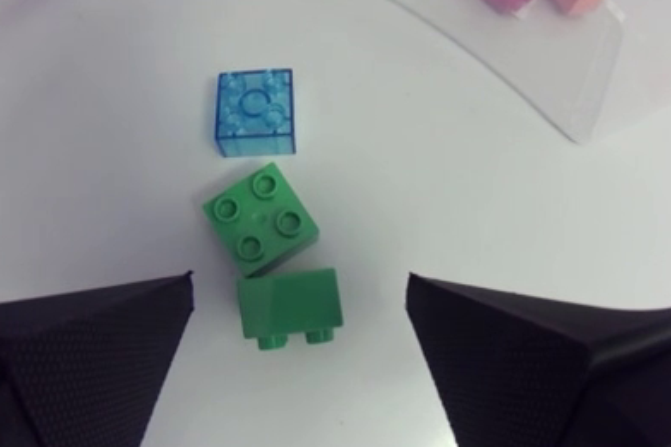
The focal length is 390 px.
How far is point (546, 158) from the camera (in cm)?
16.4
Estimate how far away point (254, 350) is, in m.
0.141
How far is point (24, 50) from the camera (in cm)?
18.9
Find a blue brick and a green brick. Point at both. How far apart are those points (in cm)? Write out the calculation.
Blue brick: pixel (254, 132), depth ≈ 14.9 cm
Green brick: pixel (264, 226), depth ≈ 13.7 cm
Difference across the image ≈ 3.5 cm
Depth difference = 14.9 − 13.7 = 1.2 cm
Straight-line distance = √(difference across the image² + depth difference²) = √(3.5² + 1.2²) = 3.7 cm
